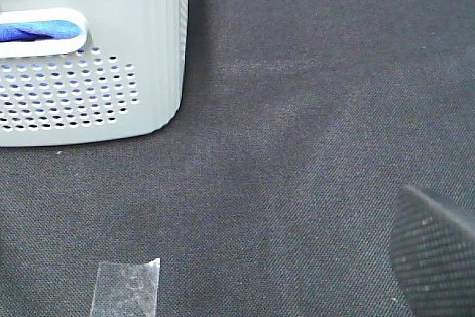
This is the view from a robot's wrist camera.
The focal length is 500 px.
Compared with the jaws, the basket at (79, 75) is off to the left.
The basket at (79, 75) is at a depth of 348 millimetres.
